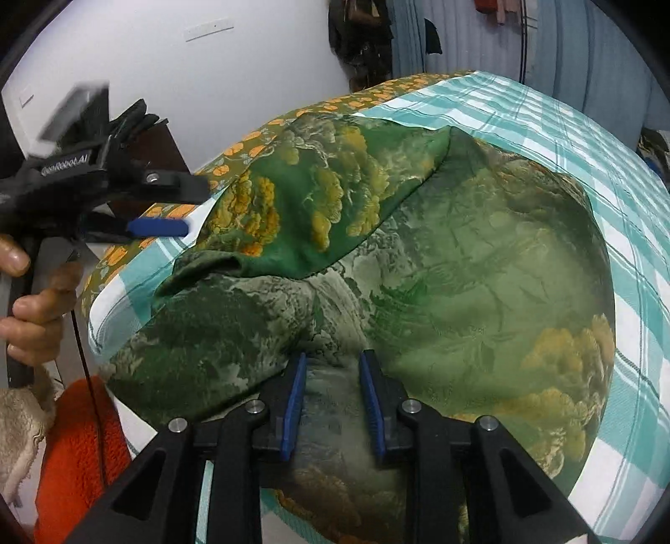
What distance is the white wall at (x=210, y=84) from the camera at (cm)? Somewhere near 110.9 centimetres.
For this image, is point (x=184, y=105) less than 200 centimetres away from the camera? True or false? True.
